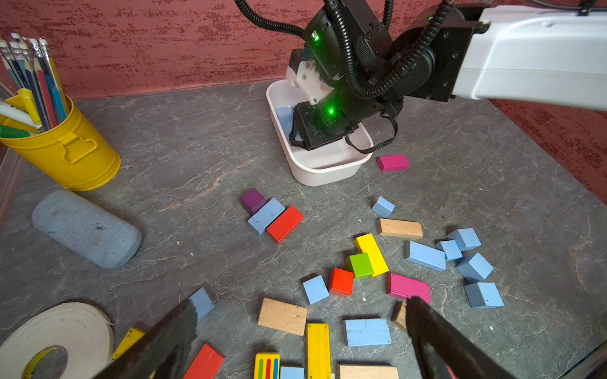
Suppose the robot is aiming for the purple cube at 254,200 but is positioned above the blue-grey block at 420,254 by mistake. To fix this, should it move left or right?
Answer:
left
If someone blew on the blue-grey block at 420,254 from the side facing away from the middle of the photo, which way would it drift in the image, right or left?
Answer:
left
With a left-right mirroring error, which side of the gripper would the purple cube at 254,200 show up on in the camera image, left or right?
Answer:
right
